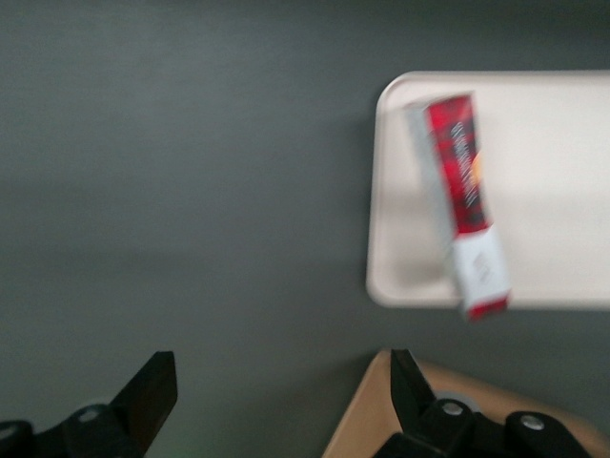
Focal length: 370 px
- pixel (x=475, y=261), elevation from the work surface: 12.6 cm.
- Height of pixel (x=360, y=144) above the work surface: 0.0 cm.
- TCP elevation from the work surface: 28.5 cm.
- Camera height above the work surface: 42.5 cm.
